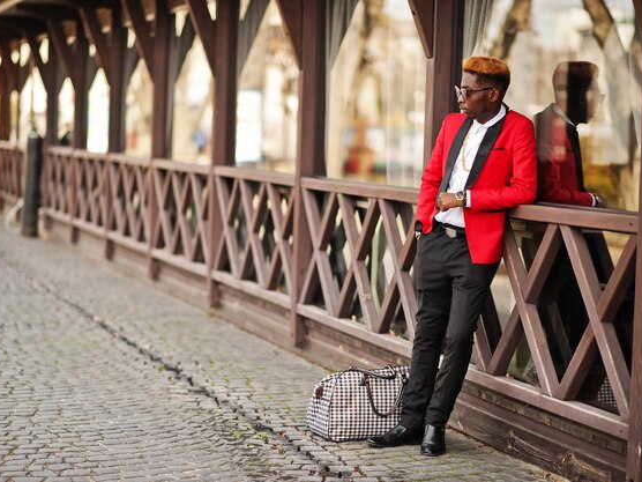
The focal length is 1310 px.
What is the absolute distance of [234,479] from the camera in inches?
225

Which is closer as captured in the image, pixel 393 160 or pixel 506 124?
pixel 506 124

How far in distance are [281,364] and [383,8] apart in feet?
8.33

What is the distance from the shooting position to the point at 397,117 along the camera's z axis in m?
9.35

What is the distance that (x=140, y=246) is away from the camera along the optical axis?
514 inches

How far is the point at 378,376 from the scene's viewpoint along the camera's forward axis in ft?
21.0

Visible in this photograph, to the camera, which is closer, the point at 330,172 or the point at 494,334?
the point at 494,334

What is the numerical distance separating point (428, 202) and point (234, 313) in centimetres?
449

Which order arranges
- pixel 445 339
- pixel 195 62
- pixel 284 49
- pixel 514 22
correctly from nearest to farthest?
pixel 445 339 → pixel 514 22 → pixel 284 49 → pixel 195 62

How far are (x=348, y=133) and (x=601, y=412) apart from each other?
414 centimetres

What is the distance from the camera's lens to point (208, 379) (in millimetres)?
8105

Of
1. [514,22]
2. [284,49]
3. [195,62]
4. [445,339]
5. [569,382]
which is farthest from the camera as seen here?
[195,62]

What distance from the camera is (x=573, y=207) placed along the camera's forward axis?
5.95 m

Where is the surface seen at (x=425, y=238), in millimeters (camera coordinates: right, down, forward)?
(499, -11, 6238)

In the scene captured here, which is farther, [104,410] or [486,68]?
[104,410]

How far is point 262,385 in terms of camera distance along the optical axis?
7939 mm

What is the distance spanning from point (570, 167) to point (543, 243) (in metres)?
0.56

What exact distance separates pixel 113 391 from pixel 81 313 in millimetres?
3256

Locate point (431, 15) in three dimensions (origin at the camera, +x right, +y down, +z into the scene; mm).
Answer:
(604, -1233, 7152)

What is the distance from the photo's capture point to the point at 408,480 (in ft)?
18.8

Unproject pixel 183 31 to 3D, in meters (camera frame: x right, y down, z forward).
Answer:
(-1.31, -1.98, 12.34)

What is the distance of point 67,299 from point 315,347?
3.62m

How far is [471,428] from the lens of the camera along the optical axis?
21.9ft
